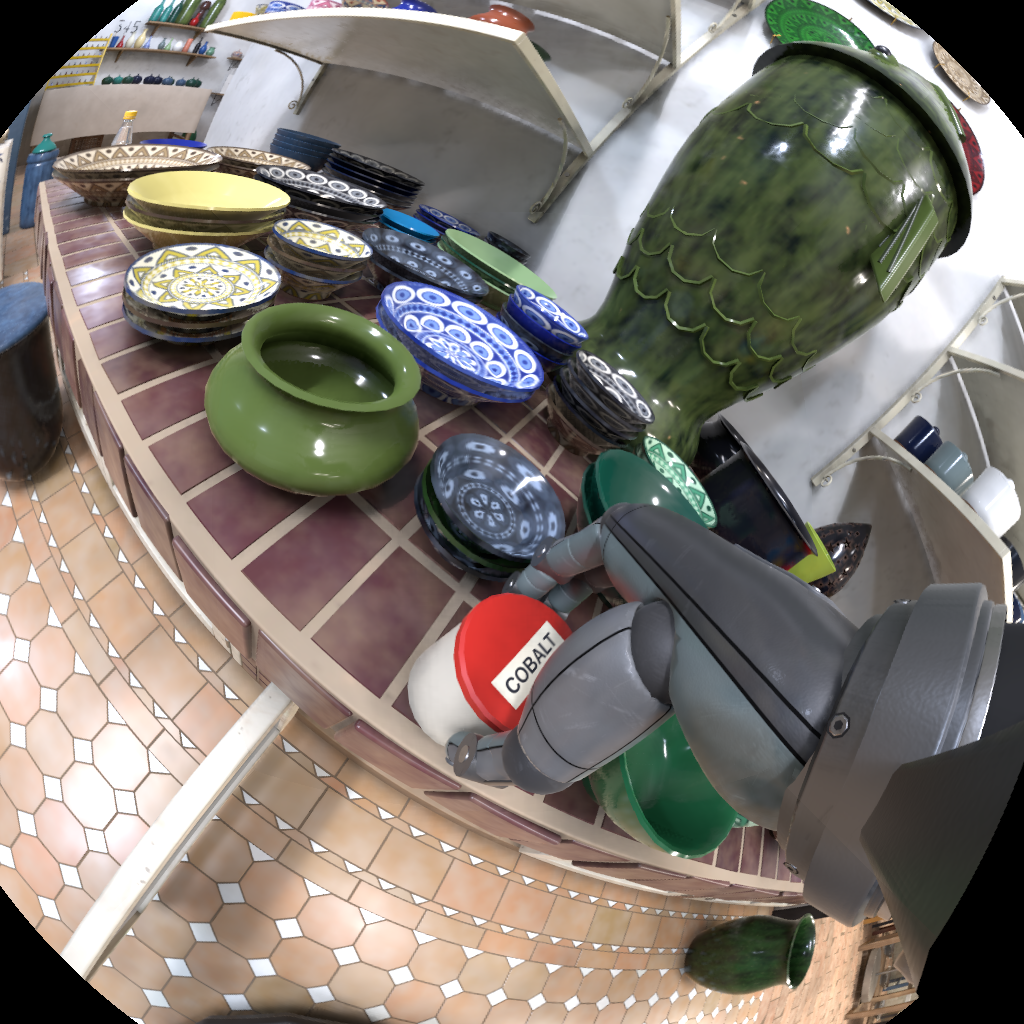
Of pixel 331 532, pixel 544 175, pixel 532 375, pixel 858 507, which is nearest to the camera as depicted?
pixel 331 532

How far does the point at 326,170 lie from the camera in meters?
0.63

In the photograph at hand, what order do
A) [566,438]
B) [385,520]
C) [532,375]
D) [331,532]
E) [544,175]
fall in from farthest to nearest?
1. [544,175]
2. [566,438]
3. [532,375]
4. [385,520]
5. [331,532]

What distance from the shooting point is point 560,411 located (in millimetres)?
451

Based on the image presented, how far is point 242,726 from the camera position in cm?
18.2

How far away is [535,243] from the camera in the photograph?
86.8cm

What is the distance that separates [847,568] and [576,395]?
0.93 metres

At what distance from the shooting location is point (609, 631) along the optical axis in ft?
0.28

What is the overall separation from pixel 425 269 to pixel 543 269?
0.50 meters

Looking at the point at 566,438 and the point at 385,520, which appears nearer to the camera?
the point at 385,520

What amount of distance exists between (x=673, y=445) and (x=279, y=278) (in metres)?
0.60

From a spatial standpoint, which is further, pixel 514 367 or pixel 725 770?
pixel 514 367

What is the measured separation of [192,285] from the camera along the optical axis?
20.5cm

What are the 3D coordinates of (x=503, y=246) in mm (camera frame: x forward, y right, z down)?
(766, -20, -639)

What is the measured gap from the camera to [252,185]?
311 mm

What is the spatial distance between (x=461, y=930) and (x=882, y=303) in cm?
135.0

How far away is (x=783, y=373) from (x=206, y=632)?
114.1cm

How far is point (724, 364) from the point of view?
0.48 meters

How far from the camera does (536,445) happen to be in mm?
439

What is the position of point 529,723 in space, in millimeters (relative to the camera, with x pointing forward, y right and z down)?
(94, 5, 58)

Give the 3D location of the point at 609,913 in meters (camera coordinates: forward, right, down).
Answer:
(0.574, 0.254, 1.046)

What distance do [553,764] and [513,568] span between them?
14.5cm

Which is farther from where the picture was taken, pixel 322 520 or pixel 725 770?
pixel 322 520
